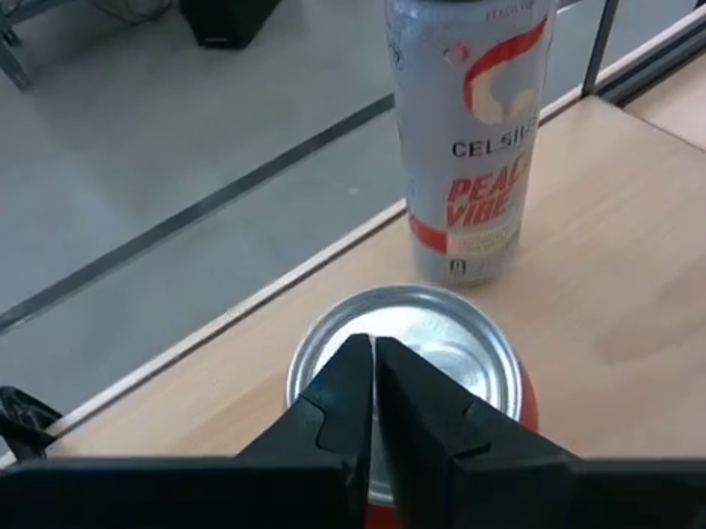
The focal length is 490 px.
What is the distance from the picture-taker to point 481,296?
262 millimetres

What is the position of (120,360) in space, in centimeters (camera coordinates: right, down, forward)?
(-65.1, 26.8, 132.7)

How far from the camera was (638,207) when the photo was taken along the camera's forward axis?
0.28 m

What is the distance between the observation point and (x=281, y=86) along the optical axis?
1.94 meters

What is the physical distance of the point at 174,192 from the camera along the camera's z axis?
66.54 inches

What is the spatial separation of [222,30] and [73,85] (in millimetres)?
802

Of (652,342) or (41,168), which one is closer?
(652,342)

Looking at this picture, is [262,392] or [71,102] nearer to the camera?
[262,392]

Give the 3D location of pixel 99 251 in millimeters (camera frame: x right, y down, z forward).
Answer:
(-848, -43, 1584)

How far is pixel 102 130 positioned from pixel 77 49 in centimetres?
79.7

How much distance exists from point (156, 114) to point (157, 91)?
0.539ft

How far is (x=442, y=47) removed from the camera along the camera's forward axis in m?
0.16

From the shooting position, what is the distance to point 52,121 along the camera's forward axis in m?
2.10

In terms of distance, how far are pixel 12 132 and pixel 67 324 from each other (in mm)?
1219

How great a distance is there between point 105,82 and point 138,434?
2394 millimetres

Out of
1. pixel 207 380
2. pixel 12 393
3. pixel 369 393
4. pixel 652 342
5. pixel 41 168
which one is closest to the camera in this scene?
pixel 369 393

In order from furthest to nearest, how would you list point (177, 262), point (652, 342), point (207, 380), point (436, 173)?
point (177, 262) > point (207, 380) > point (652, 342) > point (436, 173)

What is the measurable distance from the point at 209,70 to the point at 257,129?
0.52m

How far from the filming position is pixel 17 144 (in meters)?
2.04

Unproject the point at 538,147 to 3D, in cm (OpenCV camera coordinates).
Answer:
(11.8, -7.5, 31.9)

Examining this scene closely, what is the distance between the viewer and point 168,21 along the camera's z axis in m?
2.42

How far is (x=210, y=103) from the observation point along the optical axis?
1958mm
